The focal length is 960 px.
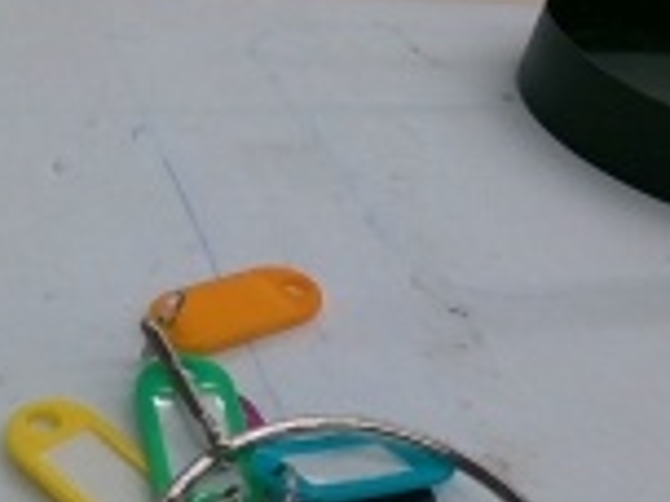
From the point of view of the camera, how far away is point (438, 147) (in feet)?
1.09

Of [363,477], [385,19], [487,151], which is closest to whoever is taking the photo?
[363,477]

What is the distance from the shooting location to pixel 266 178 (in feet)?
0.96

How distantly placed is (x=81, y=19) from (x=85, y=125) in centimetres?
8.0

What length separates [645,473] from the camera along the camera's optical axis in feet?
0.73

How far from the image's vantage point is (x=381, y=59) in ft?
1.26

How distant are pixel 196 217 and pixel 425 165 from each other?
8.8cm

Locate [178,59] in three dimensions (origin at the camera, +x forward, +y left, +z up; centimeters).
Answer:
(34.8, 5.7, 6.8)

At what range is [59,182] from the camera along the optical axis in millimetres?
268

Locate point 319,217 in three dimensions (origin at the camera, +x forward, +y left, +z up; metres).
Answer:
(0.281, 0.005, 0.009)

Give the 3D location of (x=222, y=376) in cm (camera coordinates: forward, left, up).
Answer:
(20.9, 2.5, -2.8)

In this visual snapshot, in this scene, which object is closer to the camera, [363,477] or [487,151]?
[363,477]

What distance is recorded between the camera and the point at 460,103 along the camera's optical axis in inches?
14.39

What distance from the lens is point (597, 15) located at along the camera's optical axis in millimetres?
426

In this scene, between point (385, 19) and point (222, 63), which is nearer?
point (222, 63)

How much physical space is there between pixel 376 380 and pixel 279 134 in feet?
0.38

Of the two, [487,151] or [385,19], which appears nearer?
[487,151]

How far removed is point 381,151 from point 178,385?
0.14m

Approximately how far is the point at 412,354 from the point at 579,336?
50 millimetres

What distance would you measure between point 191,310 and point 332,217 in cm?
6.9

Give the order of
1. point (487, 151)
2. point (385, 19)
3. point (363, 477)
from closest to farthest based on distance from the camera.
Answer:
1. point (363, 477)
2. point (487, 151)
3. point (385, 19)

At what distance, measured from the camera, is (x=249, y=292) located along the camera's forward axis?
238 millimetres

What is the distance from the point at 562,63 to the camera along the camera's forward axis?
0.35m
